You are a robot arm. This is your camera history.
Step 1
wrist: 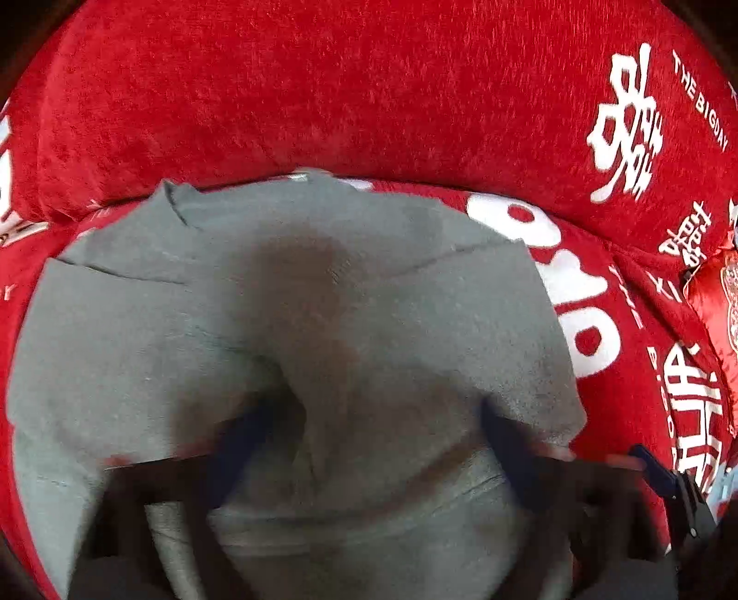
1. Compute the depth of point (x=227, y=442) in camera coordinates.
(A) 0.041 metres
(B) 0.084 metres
B
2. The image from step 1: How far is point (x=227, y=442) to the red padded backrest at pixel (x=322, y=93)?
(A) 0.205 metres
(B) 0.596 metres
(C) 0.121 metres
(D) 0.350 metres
A
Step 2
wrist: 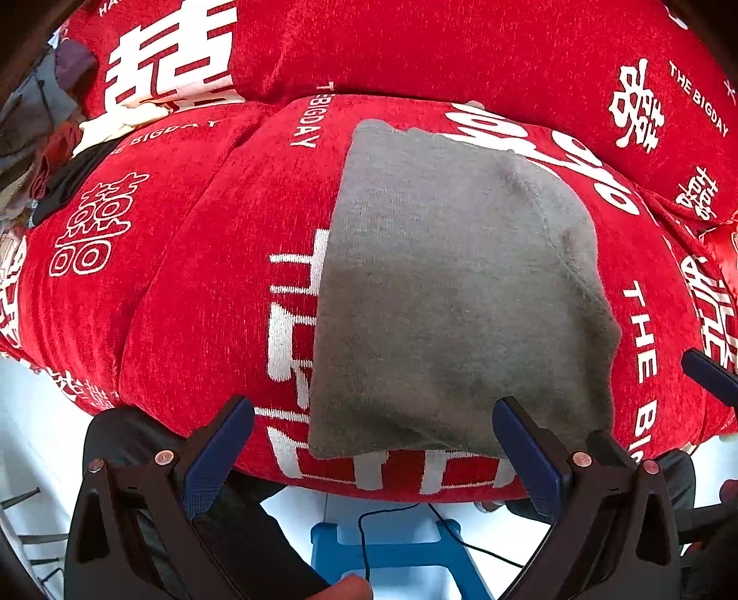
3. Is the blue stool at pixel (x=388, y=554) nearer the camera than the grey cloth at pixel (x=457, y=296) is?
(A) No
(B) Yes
A
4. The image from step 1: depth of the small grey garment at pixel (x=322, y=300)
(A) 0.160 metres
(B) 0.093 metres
A
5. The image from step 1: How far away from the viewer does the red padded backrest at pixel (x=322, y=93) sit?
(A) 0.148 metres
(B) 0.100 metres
A
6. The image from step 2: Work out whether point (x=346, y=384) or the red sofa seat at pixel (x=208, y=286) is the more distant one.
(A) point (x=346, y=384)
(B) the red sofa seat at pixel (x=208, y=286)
B
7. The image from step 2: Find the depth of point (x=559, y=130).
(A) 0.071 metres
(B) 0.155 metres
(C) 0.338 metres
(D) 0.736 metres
C
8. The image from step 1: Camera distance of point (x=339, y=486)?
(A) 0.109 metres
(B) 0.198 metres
A
